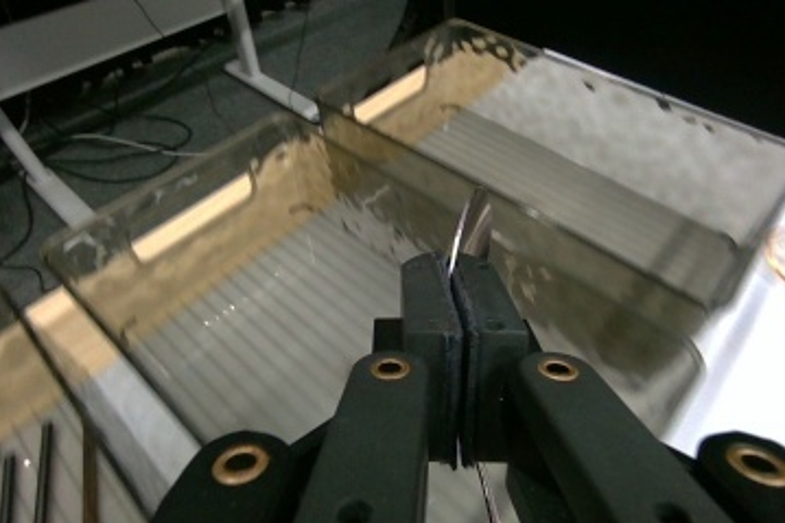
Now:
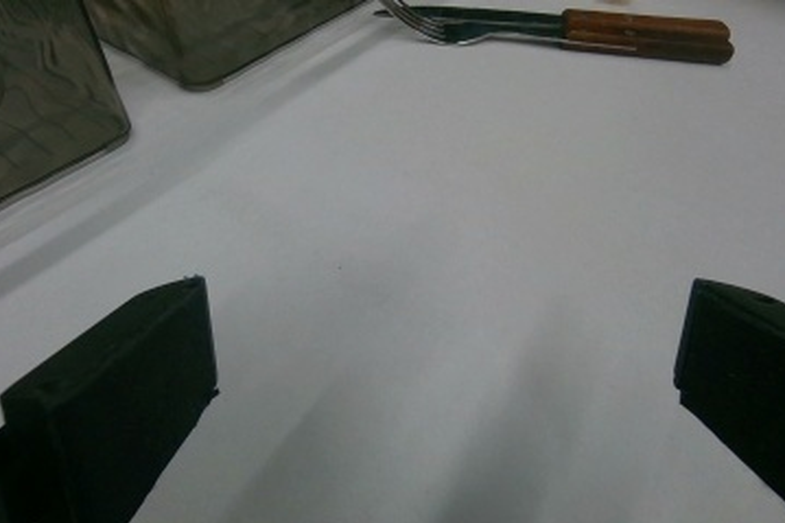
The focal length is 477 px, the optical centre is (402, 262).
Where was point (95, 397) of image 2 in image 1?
on the gripper
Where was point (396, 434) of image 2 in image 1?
out of view
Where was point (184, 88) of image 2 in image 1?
out of view
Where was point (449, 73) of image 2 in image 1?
out of view
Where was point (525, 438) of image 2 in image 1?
out of view
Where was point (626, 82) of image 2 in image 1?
out of view
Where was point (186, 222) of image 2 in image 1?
out of view
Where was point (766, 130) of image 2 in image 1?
out of view
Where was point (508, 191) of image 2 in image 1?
out of view
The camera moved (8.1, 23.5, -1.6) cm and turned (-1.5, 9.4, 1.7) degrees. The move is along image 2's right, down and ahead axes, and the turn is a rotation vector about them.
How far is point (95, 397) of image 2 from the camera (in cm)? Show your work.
In image 1: it moves with the camera, so can't triangulate
Depth by eye ≈ 5.7 cm
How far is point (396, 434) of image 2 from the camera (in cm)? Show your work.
In image 1: out of view, so can't triangulate
Depth by eye ≈ 12.3 cm
